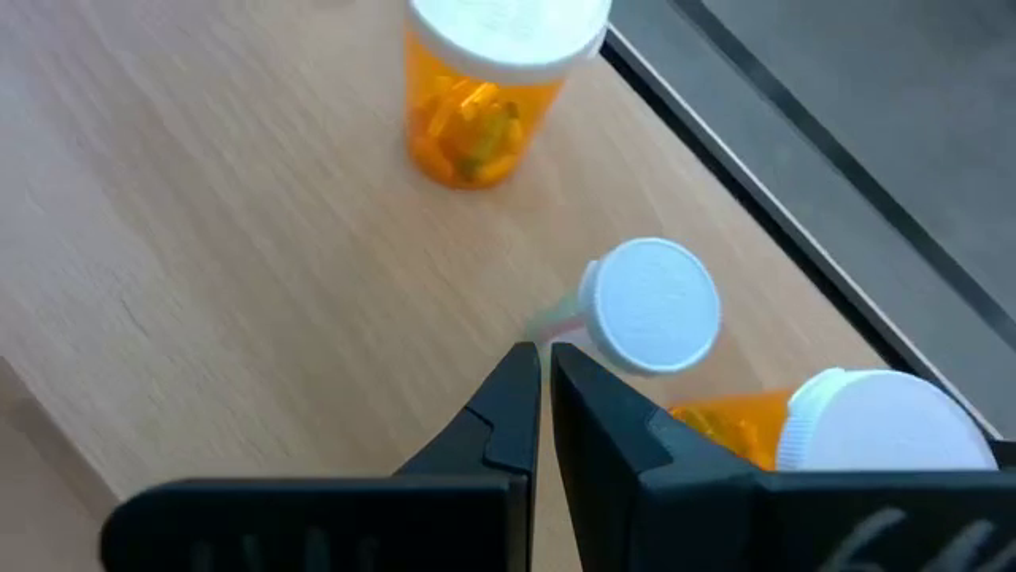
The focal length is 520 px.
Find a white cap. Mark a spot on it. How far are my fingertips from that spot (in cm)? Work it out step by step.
Where the fingertips would meet: at (554, 374), depth ≈ 10.9 cm
White cap: at (513, 42), depth ≈ 9.6 cm
Forward = object depth − fingertip depth = 9.6 − 10.9 = -1.3 cm
Right of the fingertips ≈ -0.9 cm
Down from the fingertips ≈ -6.4 cm
Total distance = √(forward² + right² + down²) = √((-1.3)² + (-0.9)² + (-6.4)²) = 6.6 cm
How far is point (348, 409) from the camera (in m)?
0.136
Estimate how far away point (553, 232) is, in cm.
16.1
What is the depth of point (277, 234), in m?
0.143
